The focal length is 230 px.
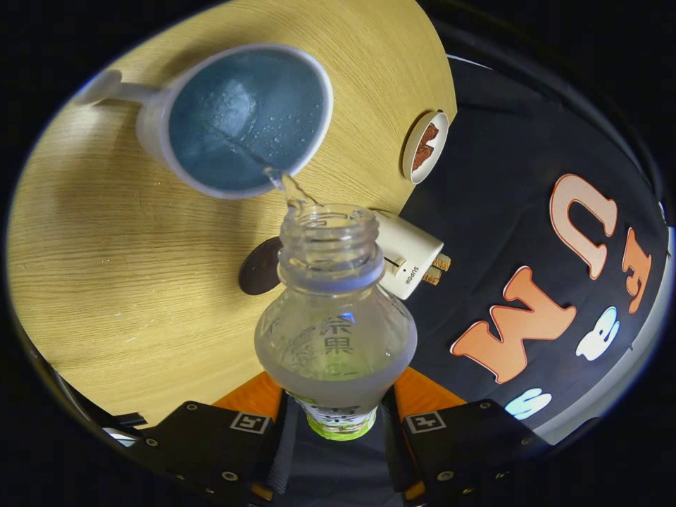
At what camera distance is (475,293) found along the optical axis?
0.535 m

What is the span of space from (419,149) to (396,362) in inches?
17.53

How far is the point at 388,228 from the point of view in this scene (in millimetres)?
431

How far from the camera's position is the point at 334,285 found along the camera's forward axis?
0.232 feet

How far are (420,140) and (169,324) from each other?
482mm

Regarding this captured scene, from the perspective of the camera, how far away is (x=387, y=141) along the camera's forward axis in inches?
12.49

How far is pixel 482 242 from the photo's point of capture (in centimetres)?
53.1

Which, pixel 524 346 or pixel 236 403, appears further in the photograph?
pixel 524 346

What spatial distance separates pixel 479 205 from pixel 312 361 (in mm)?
637

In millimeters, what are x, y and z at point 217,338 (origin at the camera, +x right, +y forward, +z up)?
(-182, 292, -144)

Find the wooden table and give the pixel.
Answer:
(116, 282)

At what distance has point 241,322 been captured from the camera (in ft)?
1.046

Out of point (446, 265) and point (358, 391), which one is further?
point (446, 265)

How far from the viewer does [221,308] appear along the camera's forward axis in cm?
27.2

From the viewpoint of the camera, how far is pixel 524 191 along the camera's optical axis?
46.3 cm

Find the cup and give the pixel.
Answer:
(236, 120)

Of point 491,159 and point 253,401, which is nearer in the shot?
point 253,401

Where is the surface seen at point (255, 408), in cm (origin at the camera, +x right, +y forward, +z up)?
(-3.7, 7.6, -7.9)

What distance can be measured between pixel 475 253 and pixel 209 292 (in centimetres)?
60.2
